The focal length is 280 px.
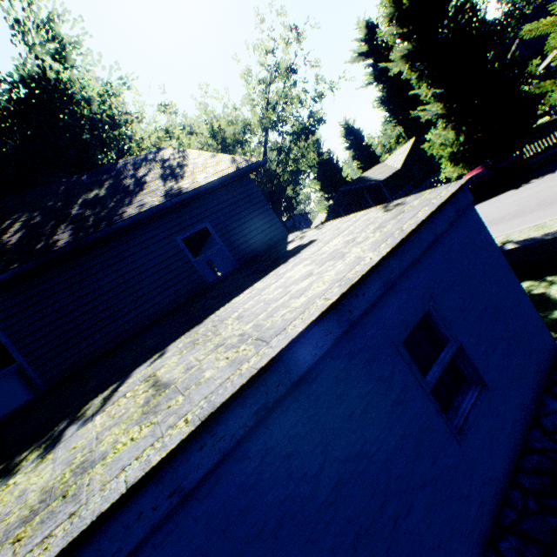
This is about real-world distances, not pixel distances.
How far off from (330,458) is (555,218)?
11.2 meters

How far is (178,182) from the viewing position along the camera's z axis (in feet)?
27.5

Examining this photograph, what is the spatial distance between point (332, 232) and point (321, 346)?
360 cm

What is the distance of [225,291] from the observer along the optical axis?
19.5ft

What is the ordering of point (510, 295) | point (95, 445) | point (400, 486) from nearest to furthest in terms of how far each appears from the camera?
1. point (95, 445)
2. point (400, 486)
3. point (510, 295)

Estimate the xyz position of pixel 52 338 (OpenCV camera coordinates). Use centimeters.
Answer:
(-478, 128, 589)

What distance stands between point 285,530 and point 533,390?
4.41m

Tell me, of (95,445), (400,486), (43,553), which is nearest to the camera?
(43,553)

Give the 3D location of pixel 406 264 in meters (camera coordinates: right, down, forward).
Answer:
(1.67, -0.19, 3.62)

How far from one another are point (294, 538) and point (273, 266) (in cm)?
422

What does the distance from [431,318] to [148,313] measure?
6.04 metres

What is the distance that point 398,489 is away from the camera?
2.91 meters

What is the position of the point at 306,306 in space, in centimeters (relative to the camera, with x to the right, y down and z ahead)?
(31, 31, 308)

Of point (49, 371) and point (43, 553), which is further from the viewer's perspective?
point (49, 371)

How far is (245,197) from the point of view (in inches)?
340

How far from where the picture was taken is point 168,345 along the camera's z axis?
4.37 metres

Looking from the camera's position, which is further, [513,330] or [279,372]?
[513,330]

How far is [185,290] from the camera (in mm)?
7273

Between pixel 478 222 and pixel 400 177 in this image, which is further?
pixel 400 177

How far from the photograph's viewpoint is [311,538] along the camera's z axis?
7.97 ft

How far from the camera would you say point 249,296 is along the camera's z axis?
4648mm

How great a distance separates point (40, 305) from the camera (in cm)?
593

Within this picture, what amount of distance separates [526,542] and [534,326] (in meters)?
3.15
